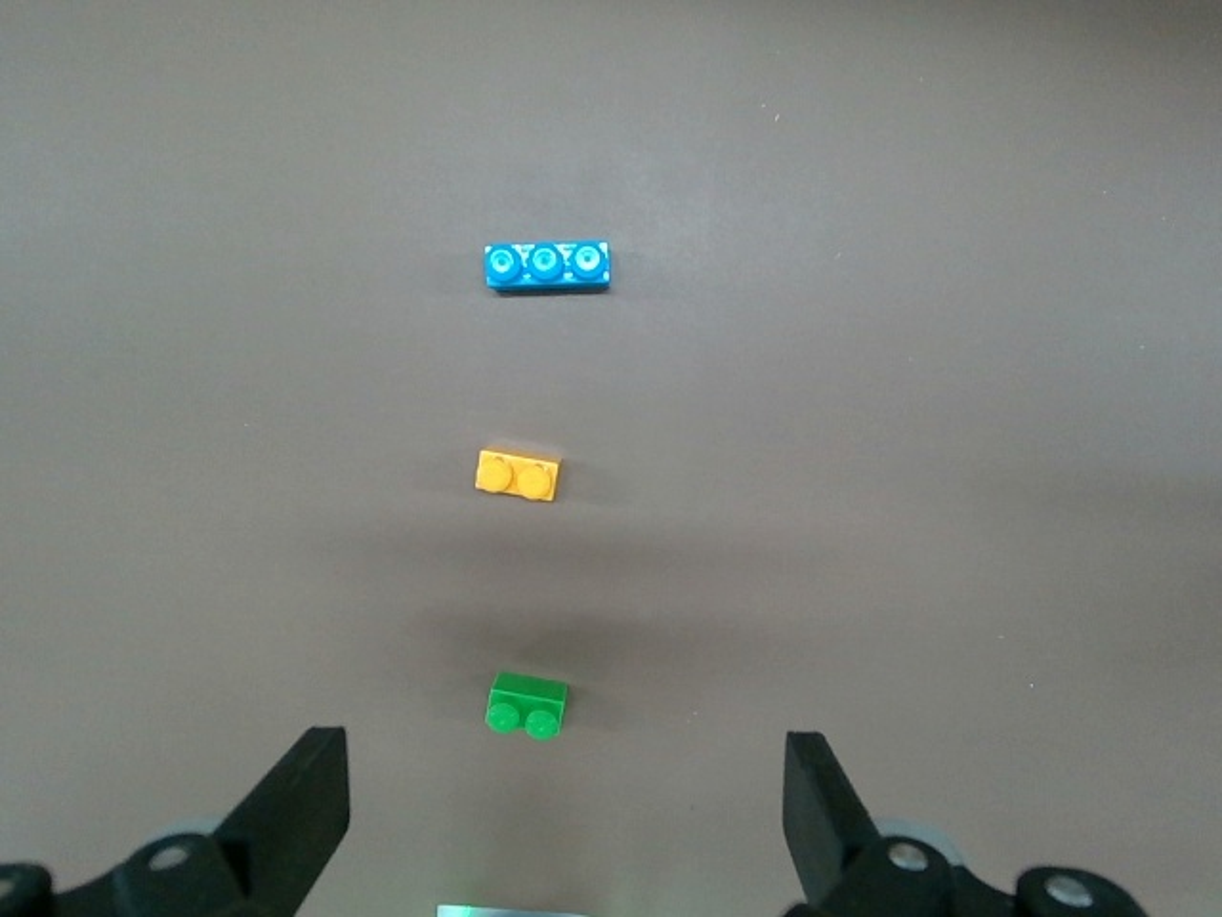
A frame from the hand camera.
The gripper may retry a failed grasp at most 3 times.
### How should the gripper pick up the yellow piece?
Gently pinch its opposite sides.

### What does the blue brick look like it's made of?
It seems to be made of shiny plastic.

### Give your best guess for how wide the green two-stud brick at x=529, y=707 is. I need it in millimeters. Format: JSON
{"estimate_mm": 62}

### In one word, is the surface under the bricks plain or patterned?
Plain

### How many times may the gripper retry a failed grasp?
It may retry a failed grasp up to 3 times.

